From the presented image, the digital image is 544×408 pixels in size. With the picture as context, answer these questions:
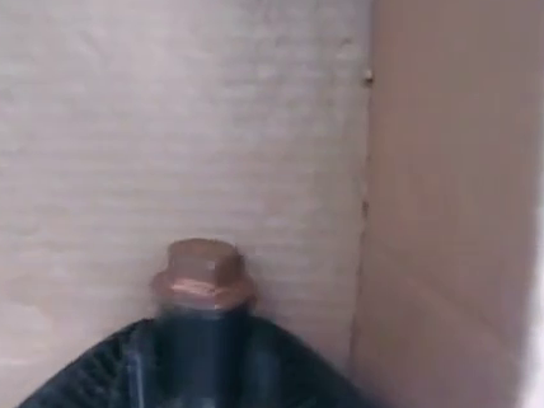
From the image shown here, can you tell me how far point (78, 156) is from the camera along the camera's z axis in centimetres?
12.8

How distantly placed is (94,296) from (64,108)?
0.142 ft

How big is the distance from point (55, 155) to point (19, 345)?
0.151 ft

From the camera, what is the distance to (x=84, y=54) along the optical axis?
124mm

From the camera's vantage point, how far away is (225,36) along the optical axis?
0.124 m

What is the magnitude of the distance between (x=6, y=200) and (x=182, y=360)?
0.182ft

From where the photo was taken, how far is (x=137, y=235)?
0.427 ft

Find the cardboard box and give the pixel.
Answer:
(451, 184)

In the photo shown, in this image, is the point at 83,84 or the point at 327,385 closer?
the point at 327,385

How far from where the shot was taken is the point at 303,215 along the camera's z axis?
13.0 cm

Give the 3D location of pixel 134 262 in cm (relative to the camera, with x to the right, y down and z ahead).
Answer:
(-3.2, 1.3, 13.1)

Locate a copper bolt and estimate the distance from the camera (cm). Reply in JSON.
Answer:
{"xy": [200, 277], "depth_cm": 11.2}

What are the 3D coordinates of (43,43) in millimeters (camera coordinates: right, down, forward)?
(-49, -35, 123)

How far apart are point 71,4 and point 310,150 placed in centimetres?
6.0

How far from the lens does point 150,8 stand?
0.123 metres

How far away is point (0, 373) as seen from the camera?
0.437ft

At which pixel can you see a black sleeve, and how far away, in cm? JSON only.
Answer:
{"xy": [198, 404], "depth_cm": 11.4}

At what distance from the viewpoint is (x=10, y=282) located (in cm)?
13.1

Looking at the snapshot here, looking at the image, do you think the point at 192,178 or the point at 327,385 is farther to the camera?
the point at 192,178
